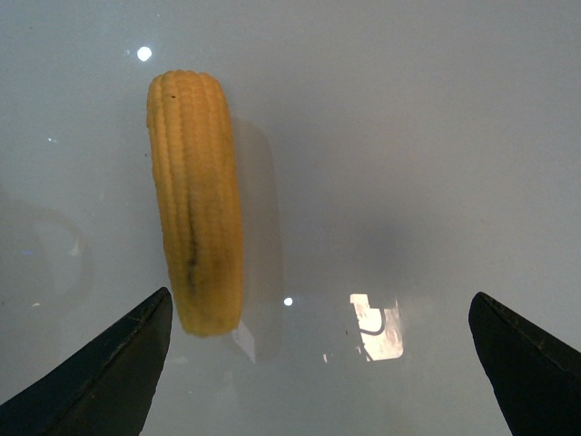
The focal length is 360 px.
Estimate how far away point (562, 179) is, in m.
0.238
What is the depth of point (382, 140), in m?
0.245
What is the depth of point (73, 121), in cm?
25.6
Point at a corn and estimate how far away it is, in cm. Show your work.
Pixel: (188, 117)
Endpoints: (183, 71), (212, 334)
Size in pixels = sqrt((212 - 183)**2 + (334 - 71)**2) = 265 px
Actual size ~ 14.6 cm
Distance = focal length * actual size / size in pixels = 360 * 14.6 / 265 = 19.8 cm
